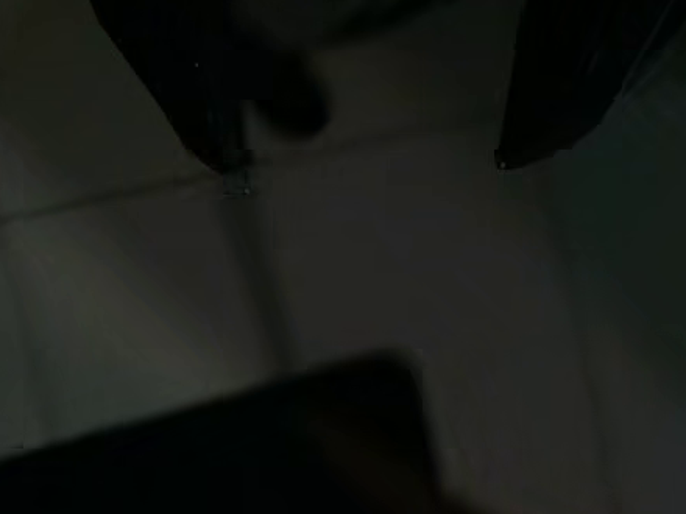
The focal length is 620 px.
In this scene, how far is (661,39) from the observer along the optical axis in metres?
0.077

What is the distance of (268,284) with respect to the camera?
0.658 m

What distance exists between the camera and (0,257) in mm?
586

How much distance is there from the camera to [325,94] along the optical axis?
64.1 cm

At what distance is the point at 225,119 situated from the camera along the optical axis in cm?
8.7

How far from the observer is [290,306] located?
0.667 metres

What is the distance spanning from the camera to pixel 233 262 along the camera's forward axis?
64.6 centimetres

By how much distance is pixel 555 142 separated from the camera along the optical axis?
9.4cm

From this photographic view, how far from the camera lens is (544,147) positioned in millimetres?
98
